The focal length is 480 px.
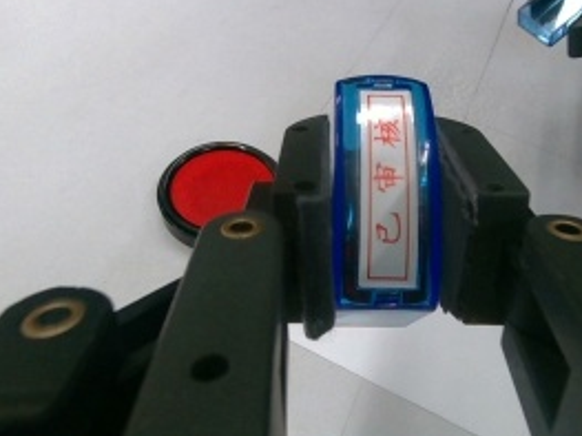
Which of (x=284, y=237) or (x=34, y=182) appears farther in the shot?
(x=34, y=182)

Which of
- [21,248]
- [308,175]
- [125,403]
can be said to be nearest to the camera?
[125,403]

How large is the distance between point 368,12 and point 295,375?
0.314 metres

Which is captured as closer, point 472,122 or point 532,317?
point 532,317

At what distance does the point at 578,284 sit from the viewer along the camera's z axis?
6.0cm

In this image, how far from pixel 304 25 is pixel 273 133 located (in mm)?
127

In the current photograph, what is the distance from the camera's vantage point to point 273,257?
0.236 feet

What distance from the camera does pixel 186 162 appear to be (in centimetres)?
27.5

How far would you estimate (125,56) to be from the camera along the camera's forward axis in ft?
1.132

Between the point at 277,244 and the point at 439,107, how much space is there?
0.295 metres

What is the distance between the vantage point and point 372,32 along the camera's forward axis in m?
0.385

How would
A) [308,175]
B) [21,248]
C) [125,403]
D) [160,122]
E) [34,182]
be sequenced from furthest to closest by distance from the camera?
[160,122]
[34,182]
[21,248]
[308,175]
[125,403]

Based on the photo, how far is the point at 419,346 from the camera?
230 millimetres

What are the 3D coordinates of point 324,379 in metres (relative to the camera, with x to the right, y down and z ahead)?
(0.016, 0.073, 0.219)

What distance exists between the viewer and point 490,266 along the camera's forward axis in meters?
0.082

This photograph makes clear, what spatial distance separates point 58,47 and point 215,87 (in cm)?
11.3

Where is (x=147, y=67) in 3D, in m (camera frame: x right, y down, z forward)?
(-0.098, -0.104, 0.339)

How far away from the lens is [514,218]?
3.04 inches

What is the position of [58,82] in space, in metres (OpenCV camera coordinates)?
(-0.149, -0.087, 0.325)

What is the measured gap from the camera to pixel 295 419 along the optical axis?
20.9 centimetres

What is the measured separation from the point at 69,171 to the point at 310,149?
226mm

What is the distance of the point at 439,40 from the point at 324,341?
28.0 cm

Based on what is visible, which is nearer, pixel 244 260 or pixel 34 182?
pixel 244 260
